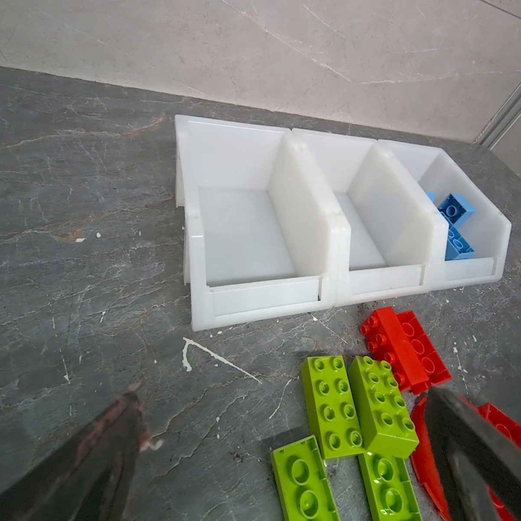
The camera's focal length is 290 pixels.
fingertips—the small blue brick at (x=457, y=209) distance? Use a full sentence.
The small blue brick at (x=457, y=209) sits 362 mm from the gripper's fingertips.
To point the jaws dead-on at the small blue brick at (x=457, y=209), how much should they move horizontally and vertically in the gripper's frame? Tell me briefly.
Shift 219 mm to the right and 37 mm down.
